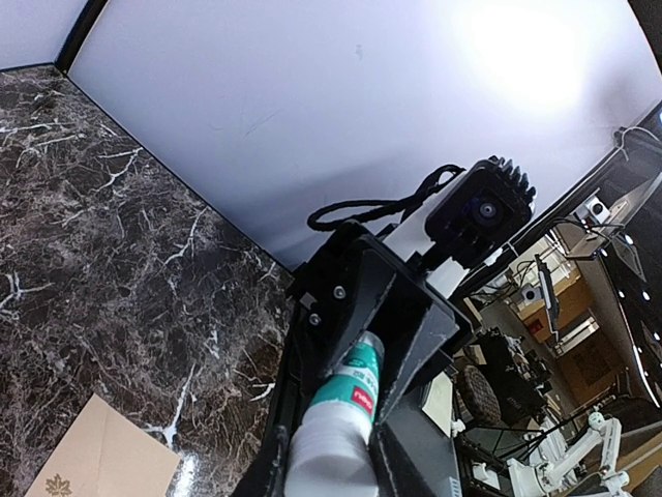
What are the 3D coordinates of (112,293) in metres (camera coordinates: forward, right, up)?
(0.373, -0.251, -0.052)

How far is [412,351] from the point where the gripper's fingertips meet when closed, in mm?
67

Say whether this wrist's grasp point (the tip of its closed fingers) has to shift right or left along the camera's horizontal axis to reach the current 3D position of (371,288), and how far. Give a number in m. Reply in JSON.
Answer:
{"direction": "right", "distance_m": 0.021}

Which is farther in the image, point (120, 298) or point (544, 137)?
point (544, 137)

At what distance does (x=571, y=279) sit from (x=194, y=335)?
5.87m

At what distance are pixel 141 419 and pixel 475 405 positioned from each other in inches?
55.22

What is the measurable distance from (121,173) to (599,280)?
5.96 metres

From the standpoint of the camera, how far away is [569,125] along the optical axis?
1.872ft

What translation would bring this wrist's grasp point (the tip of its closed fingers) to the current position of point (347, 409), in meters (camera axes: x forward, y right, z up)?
(0.005, 0.005, 0.007)

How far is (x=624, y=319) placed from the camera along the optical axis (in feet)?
12.50

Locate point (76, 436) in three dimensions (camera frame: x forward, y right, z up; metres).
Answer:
(0.237, -0.223, -0.168)

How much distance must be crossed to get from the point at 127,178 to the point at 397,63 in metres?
0.50

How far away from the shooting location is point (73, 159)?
44.1 cm

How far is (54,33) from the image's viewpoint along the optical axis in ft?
1.58

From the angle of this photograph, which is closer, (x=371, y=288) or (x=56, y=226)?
(x=371, y=288)

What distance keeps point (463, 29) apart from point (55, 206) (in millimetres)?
706

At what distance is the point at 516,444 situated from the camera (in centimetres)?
282.7

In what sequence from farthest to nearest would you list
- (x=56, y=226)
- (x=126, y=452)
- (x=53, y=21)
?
1. (x=53, y=21)
2. (x=56, y=226)
3. (x=126, y=452)

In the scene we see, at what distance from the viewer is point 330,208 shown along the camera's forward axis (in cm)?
71.7

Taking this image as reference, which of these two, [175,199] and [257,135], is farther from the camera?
[257,135]

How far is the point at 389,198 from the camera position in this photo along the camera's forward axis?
68.5 centimetres

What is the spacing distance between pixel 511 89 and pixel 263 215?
55.8 centimetres

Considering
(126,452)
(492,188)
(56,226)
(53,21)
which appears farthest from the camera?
(53,21)

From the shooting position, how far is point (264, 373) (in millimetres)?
476

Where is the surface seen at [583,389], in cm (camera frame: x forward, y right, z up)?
(392.4, 381.5, -203.8)

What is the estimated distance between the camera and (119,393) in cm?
30.2

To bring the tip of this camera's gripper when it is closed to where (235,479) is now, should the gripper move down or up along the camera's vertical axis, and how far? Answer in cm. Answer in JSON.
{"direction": "down", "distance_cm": 20.0}
